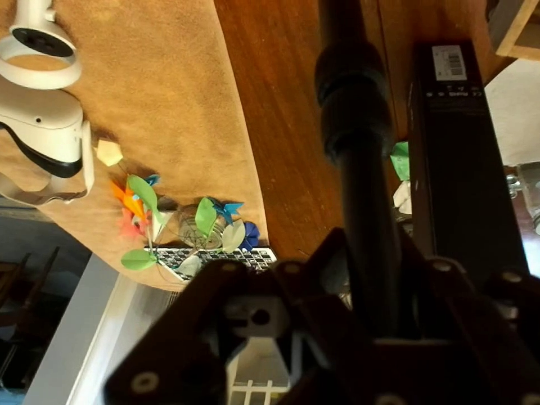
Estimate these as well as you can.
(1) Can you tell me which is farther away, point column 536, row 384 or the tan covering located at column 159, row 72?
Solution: The tan covering located at column 159, row 72
